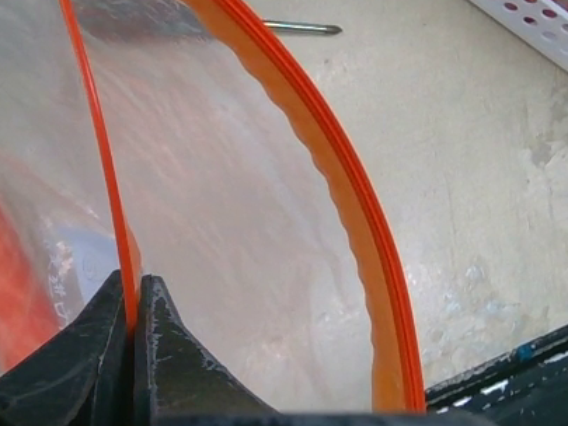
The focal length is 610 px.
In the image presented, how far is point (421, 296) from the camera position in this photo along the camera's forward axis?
1.263 ft

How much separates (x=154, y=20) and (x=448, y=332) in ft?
0.831

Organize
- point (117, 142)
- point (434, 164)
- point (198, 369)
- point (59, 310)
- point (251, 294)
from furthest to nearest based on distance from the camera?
point (434, 164) > point (251, 294) > point (117, 142) > point (59, 310) > point (198, 369)

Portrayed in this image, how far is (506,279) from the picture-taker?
1.323 ft

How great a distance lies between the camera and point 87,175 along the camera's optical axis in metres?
0.314

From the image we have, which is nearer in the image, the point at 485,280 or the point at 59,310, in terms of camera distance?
the point at 59,310

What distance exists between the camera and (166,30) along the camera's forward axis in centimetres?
33.0

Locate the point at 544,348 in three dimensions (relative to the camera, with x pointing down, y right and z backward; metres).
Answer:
(0.082, 0.156, -0.410)

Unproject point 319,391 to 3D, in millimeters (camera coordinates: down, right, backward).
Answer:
(102, 18, -362)

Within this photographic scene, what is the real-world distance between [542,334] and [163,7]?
0.994 ft

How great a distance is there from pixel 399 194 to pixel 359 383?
0.114 metres

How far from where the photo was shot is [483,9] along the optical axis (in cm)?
39.2

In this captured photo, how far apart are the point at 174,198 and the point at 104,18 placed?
10.9 centimetres

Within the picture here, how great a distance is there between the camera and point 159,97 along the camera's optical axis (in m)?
0.336

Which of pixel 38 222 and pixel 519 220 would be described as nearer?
pixel 38 222

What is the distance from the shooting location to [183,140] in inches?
13.41

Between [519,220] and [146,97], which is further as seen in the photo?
[519,220]

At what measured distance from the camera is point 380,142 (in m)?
0.378

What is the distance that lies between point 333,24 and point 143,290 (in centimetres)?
28.3

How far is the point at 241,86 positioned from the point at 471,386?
0.226 m

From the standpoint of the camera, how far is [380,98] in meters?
0.378

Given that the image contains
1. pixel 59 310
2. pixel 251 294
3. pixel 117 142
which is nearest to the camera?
pixel 59 310

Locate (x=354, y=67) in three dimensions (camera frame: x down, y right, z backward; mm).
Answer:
(-87, 40, -373)
